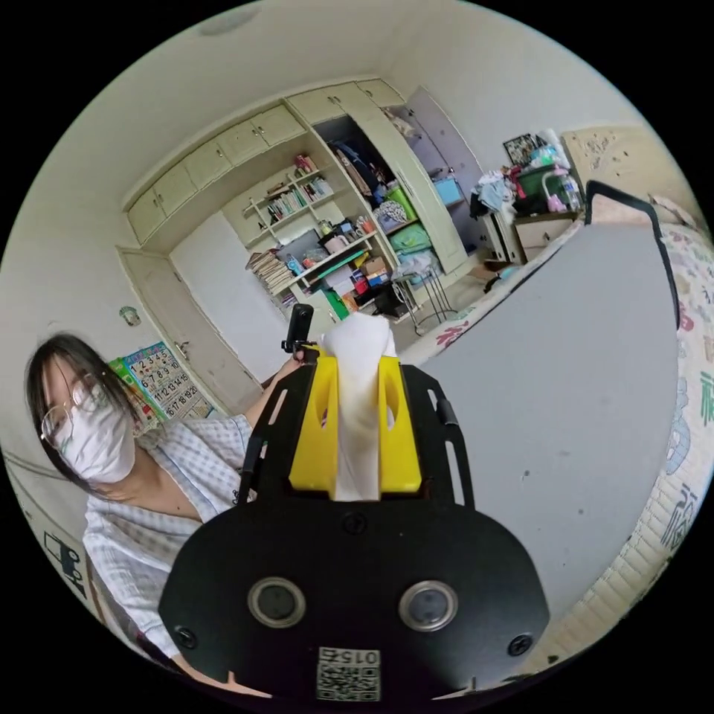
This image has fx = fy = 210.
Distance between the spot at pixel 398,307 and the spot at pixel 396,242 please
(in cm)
Close to 73.0 cm.
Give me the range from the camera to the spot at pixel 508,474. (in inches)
About 7.2 in.
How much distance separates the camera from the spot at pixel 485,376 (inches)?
Close to 12.2 in.
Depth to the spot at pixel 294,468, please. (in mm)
63 mm.
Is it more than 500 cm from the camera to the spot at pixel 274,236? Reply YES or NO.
NO
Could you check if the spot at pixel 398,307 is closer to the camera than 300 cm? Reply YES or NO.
YES
